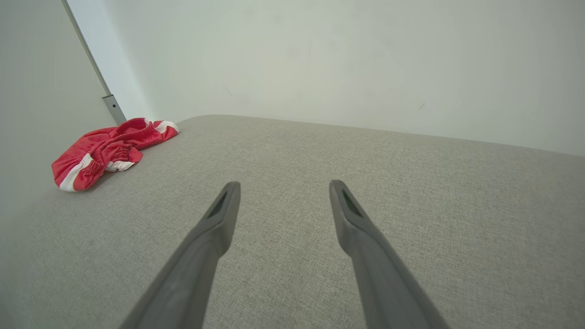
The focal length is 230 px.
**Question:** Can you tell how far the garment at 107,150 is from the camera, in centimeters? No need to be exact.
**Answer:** 37cm

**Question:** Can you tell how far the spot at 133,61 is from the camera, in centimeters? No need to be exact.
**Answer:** 91cm

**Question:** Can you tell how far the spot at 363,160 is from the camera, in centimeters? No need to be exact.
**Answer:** 30cm

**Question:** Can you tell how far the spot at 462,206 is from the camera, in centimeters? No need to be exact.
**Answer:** 21cm

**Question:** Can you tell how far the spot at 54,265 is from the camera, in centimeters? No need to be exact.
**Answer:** 24cm

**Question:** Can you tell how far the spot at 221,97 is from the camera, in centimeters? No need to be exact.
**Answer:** 77cm

